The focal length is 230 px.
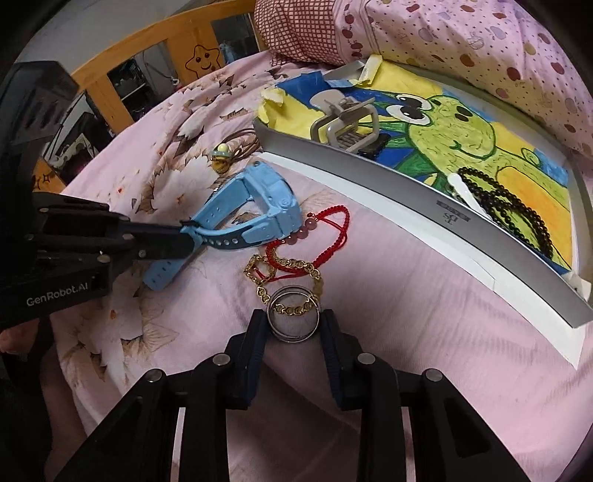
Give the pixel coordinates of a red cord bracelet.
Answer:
[326,230]

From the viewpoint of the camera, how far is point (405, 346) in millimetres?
101

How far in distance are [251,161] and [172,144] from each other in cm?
11.9

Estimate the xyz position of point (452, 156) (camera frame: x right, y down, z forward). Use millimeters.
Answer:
(144, -92, 153)

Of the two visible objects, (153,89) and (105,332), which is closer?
(105,332)

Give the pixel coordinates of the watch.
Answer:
[270,200]

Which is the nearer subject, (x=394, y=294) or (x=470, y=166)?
(x=394, y=294)

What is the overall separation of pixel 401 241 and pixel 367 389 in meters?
0.096

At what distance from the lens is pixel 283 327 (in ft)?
0.390

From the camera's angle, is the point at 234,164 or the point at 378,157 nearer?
the point at 378,157

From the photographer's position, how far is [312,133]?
0.530ft

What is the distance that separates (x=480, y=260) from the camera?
0.112 m

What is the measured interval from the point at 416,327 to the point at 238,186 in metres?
0.144

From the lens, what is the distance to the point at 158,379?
6.2 cm

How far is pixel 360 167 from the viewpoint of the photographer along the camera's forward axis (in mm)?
139

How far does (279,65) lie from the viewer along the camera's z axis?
328 millimetres

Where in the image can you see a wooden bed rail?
[180, 59]

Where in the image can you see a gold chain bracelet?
[292, 265]

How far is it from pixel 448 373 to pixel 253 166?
0.170 meters

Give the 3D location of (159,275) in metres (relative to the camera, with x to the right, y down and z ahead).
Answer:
(-0.090, 0.011, 0.135)

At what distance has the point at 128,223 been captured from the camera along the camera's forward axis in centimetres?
11.9
